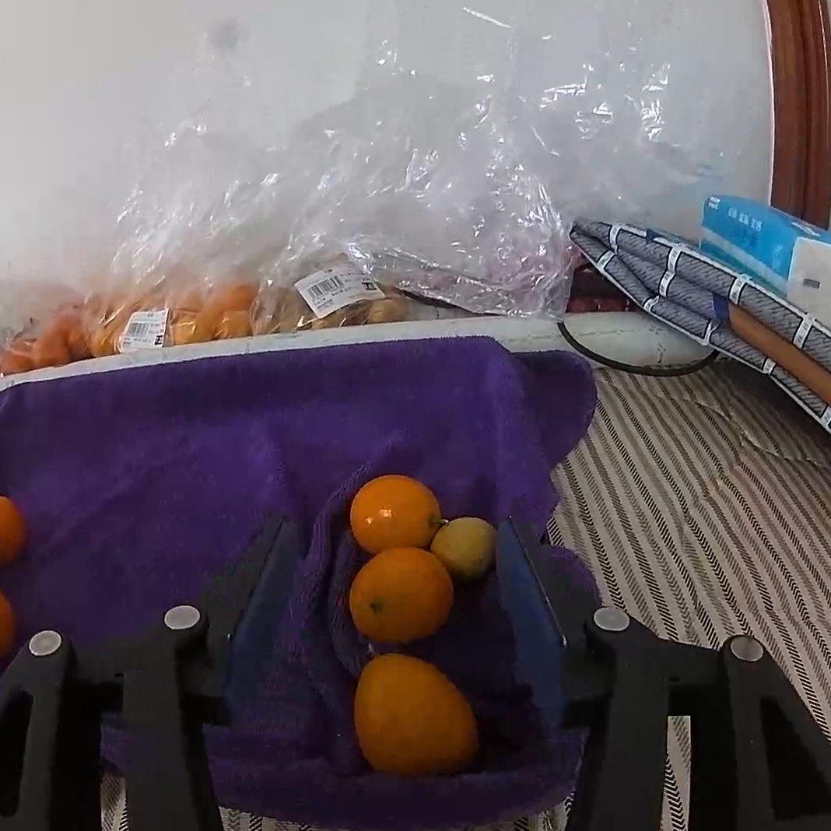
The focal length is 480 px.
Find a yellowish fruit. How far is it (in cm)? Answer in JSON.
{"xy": [462, 543], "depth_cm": 15.6}
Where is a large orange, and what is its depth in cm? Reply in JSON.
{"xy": [415, 723], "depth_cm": 10.2}
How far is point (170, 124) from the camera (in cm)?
33.3
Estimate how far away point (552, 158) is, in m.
0.22
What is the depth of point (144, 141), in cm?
33.7
